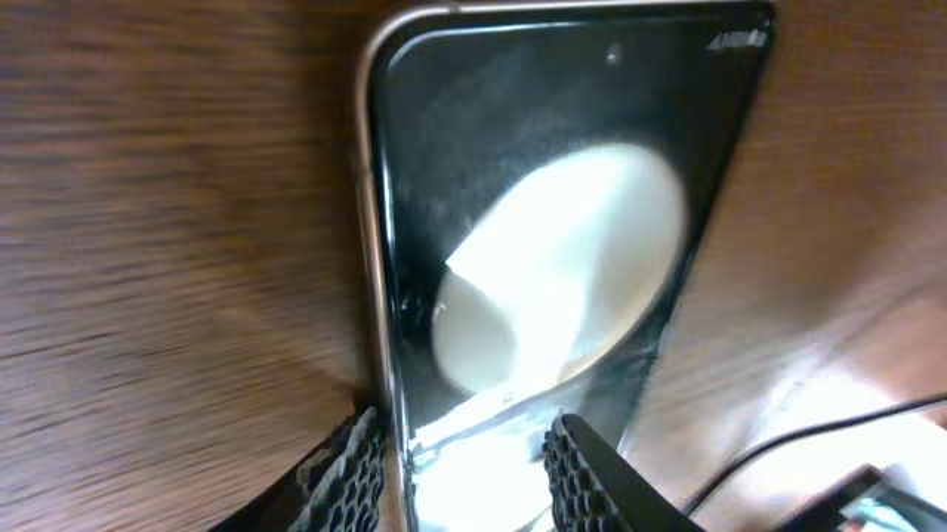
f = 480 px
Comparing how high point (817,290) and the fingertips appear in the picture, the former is higher.
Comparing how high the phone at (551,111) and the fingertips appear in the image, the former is higher.
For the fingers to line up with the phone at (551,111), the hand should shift 1 centimetre to the right.
